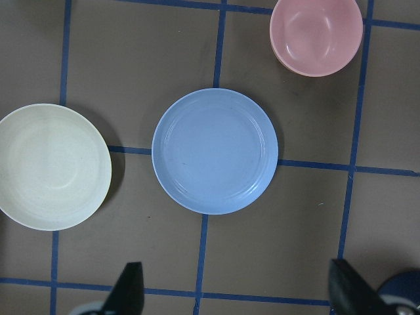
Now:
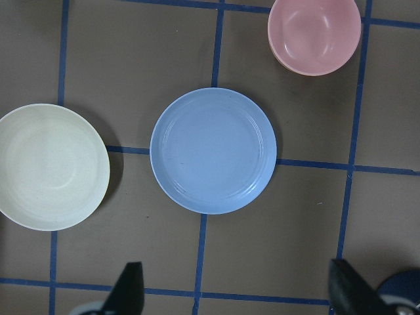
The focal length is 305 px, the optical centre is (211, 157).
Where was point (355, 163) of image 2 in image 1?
[356, 164]
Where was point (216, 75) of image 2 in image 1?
[217, 76]
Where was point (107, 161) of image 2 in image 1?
[109, 161]
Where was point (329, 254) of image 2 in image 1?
[330, 255]
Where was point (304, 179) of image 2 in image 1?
[305, 180]
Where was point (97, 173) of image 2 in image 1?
[99, 173]
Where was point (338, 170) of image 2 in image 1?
[339, 171]
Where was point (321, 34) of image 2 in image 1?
[322, 35]
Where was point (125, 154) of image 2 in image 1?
[126, 154]
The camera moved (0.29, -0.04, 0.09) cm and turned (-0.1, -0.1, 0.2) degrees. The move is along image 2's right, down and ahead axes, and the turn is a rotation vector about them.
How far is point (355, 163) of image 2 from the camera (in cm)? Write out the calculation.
Match in image 1: (356, 164)
Lens distortion: small
With the camera's turn undone = (356, 164) rotated by (0.1, 0.1, -0.2) degrees = (357, 163)
Parallax in x = 357 - 355 = 2 px, too small to triangulate
Estimated depth ≈ 51.5 cm
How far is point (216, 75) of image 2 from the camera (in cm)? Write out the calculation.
Match in image 1: (217, 76)
Lens distortion: small
With the camera's turn undone = (217, 76) rotated by (0.1, 0.1, -0.2) degrees = (217, 75)
Parallax in x = 217 - 216 = 1 px, too small to triangulate
Estimated depth ≈ 49.7 cm
